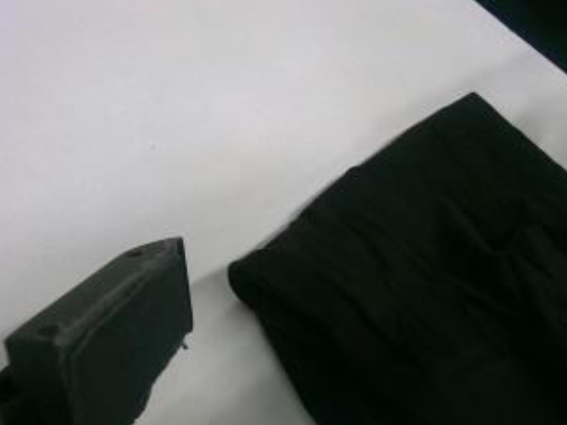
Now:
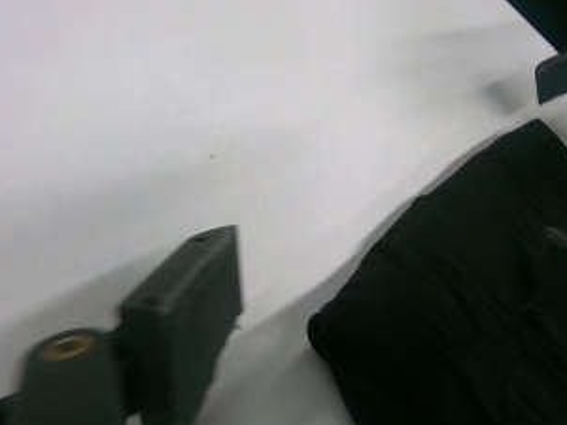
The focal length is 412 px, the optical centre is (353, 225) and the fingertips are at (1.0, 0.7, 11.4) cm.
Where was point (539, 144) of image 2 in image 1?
[474, 115]
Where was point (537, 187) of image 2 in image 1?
[476, 154]
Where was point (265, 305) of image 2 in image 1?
[201, 267]
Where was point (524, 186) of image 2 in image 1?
[462, 153]
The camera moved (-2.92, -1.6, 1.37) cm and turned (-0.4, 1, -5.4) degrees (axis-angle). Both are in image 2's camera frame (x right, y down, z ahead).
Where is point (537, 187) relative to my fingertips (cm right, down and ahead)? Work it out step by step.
In image 1: (476, 154)
Lens distortion: small
With the camera's turn undone = (476, 154) rotated by (0.4, -1, 5.4) degrees = (475, 163)
Disparity in x = 475 - 537 = -62 px
Pixels from centre = 475 - 353 = 122 px
Depth = (focal length · move right - pixels from centre · move ahead) / disparity = (412 · (-2.92) - 122 · 1.37) / (-62) = (-1203.04 - 167.14) / (-62) = -1370.18 / (-62) = 22.1 cm
Right of the camera = (x - centre x) · depth / focal length = (537 - 353) · 22.1 / 412 = 9.9 cm
Down from the camera = (y - centre y) · depth / focal length = (187 - 225) · 22.1 / 412 = -2.0 cm
Offset = (right, down, depth) - fingertips = (9.9, -2.0, 22.1) - (1.0, 0.7, 11.4) = (8.9, -2.7, 10.7) cm
Between the fingers? no
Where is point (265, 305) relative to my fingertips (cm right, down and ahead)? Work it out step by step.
In image 1: (201, 267)
Lens distortion: small
With the camera's turn undone = (201, 267) rotated by (0.4, -1, 5.4) degrees = (190, 249)
Disparity in x = 190 - 265 = -75 px
Pixels from centre = 190 - 353 = -163 px
Depth = (focal length · move right - pixels from centre · move ahead) / disparity = (412 · (-2.92) - (-163) · 1.37) / (-75) = (-1203.04 - (-223.31)) / (-75) = -979.73 / (-75) = 13.1 cm
Right of the camera = (x - centre x) · depth / focal length = (265 - 353) · 13.1 / 412 = -2.8 cm
Down from the camera = (y - centre y) · depth / focal length = (305 - 225) · 13.1 / 412 = 2.5 cm
Offset = (right, down, depth) - fingertips = (-2.8, 2.5, 13.1) - (1.0, 0.7, 11.4) = (-3.8, 1.8, 1.7) cm
Between the fingers? no
